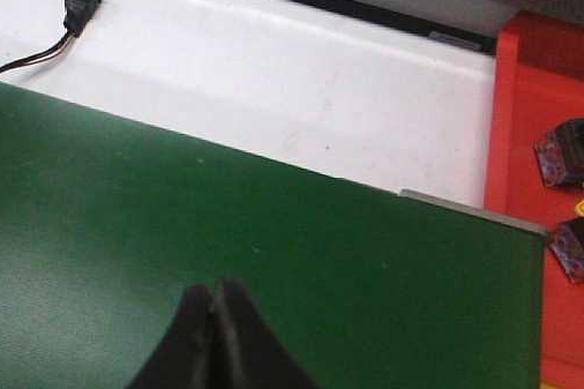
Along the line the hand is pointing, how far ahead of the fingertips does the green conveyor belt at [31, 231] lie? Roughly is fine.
15 cm
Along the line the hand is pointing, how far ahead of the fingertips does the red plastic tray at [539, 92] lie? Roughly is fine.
31 cm
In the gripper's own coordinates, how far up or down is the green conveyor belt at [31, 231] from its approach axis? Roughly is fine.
down: 5 cm
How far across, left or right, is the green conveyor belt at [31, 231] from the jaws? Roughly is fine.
left: 9 cm
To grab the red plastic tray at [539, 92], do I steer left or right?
right
